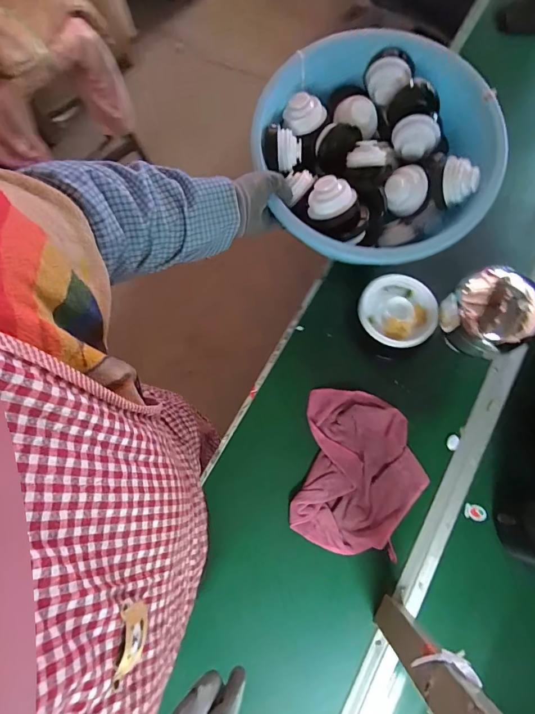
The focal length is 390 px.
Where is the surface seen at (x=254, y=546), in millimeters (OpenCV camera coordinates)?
(-21, 321, 652)

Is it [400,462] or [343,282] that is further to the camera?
[343,282]

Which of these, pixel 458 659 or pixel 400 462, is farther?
pixel 400 462

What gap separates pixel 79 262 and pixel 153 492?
0.189 meters

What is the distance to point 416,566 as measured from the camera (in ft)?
1.894

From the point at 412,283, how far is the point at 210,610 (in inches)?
25.09

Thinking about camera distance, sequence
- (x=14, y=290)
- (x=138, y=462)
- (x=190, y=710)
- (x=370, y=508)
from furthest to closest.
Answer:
(x=370, y=508) → (x=190, y=710) → (x=138, y=462) → (x=14, y=290)

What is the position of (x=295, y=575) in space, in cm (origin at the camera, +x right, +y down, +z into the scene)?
(4.5, 35.4, 62.5)

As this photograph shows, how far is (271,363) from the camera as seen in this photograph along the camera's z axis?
0.677 m

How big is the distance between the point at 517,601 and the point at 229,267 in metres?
1.362

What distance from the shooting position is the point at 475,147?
1.964ft

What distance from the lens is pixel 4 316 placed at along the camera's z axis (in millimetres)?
202

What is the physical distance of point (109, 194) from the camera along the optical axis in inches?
14.86

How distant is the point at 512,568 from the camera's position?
25.02 inches

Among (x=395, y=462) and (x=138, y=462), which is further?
(x=395, y=462)

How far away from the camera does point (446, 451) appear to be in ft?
2.045

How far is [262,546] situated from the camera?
25.61 inches

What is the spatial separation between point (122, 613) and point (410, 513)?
19.59 inches

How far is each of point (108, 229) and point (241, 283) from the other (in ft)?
4.118

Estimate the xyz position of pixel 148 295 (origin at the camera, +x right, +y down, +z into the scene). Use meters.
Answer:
(-0.483, -0.250, 1.566)

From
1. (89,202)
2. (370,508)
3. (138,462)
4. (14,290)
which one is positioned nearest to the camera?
(14,290)

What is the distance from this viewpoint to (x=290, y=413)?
72.6 centimetres

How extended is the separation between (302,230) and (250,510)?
471mm
